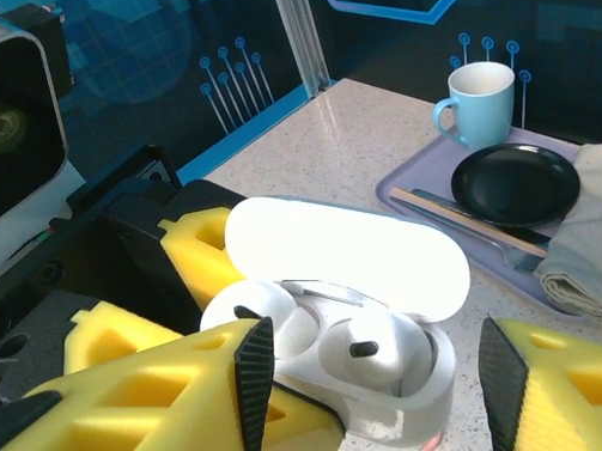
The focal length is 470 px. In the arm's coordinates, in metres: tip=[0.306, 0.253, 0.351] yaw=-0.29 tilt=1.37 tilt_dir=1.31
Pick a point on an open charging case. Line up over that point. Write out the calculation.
Open charging case: at (342, 254)
Where the gripper would land: (381, 361)
Gap right in the image ~ -0.006 m
Gap up in the image ~ 0.019 m
Image right, in the arm's axes = (cos(yaw), sin(yaw)) = (cos(-0.29), sin(-0.29)) = (0.958, -0.286)
Image up, in the arm's axes = (-sin(yaw), cos(yaw)) = (0.286, 0.958)
Move = gap right * image right + gap up * image up = -0.006 * (0.958, -0.286) + 0.019 * (0.286, 0.958) = (0.000, 0.020) m
New position = tip + move = (0.306, 0.253) + (0.000, 0.020) = (0.306, 0.273) m
Length of the move = sqrt(0.000**2 + 0.020**2) = 0.02000 m
Lined up to begin with (within 0.02 m)? 0.02000 >= 0.02, so no
